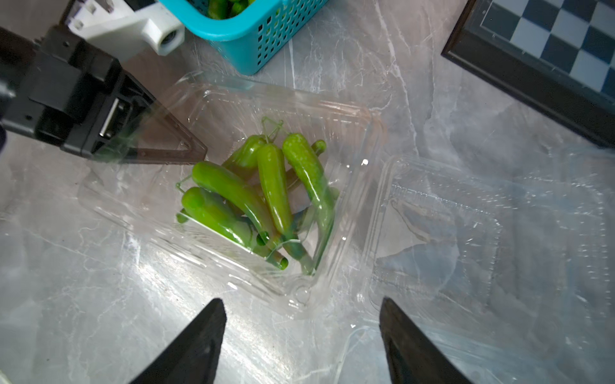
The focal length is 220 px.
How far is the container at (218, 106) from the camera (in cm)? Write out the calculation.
Physical span ≈ 21.1 cm
Opposite edges: (192, 262), (285, 88)
Span in pixels = √((285 - 192)² + (262 - 88)²) = 197 px
Distance from the camera = focal length · physical span / span in pixels = 220 · 21.1 / 197 = 23.6 cm
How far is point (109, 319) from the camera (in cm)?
21.7
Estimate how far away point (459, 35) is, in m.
0.26
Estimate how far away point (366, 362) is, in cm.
22.0
